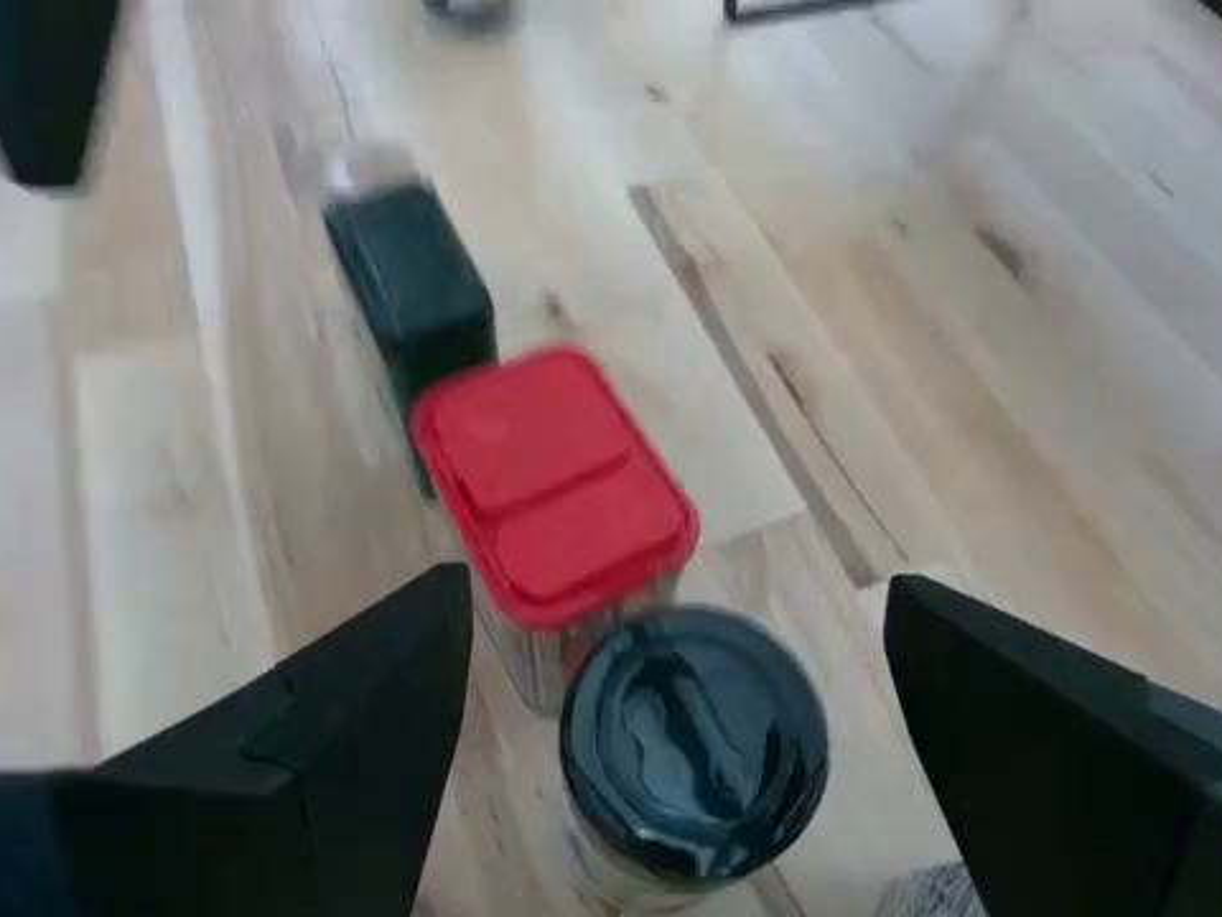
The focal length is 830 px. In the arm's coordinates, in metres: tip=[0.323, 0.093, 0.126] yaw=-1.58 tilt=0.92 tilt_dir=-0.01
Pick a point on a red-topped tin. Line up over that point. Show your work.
Red-topped tin: pixel (566, 500)
Going straight down, the gripper lands at: (670, 680)
Gap right in the picture ≈ -0.020 m
Gap up in the picture ≈ 0.047 m
Picture right, in the arm's axes = (cos(yaw), sin(yaw)) = (cos(-1.58), sin(-1.58)) = (-0.009, -1.000)
Picture up, in the arm's axes = (-sin(yaw), cos(yaw)) = (1.000, -0.009)
Move = gap right × picture right + gap up × picture up = -0.020 × (-0.009, -1.000) + 0.047 × (1.000, -0.009) = (0.047, 0.020) m
New position = tip + move = (0.323, 0.093) + (0.047, 0.020) = (0.370, 0.113) m
Distance to move = √(0.047² + 0.020²) = 0.051 m
Lined up to begin with (within 0.02 m)? 0.051 ≥ 0.02, so no
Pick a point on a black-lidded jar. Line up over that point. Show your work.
Black-lidded jar: pixel (691, 729)
Going straight down, the gripper lands at: (670, 680)
Gap right in the picture ≈ 0.003 m
Gap up in the picture ≈ -0.008 m
Picture right, in the arm's axes = (cos(yaw), sin(yaw)) = (cos(-1.58), sin(-1.58)) = (-0.009, -1.000)
Picture up, in the arm's axes = (-sin(yaw), cos(yaw)) = (1.000, -0.009)
Move = gap right × picture right + gap up × picture up = 0.003 × (-0.009, -1.000) + (-0.008) × (1.000, -0.009) = (-0.008, -0.003) m
New position = tip + move = (0.323, 0.093) + (-0.008, -0.003) = (0.315, 0.090) m
Distance to move = √((-0.008)² + (-0.003)²) = 0.009 m
Lined up to begin with (within 0.02 m)? 0.009 < 0.02, so yes
